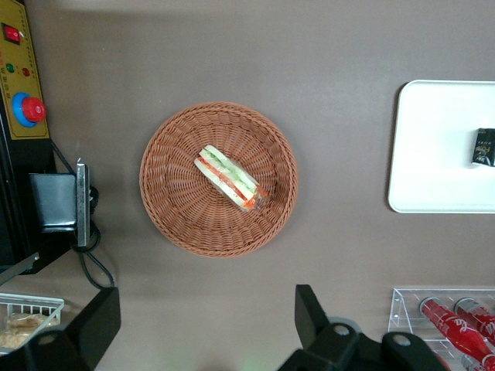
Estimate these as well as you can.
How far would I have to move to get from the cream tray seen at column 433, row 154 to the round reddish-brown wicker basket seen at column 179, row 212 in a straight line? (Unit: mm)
533
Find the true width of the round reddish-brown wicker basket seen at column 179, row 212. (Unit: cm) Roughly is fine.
29
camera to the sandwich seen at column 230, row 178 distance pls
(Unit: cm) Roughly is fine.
51
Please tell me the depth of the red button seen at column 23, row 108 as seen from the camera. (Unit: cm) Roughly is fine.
50
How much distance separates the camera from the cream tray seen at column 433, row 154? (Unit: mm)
611
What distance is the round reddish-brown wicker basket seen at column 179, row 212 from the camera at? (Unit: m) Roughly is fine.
0.61
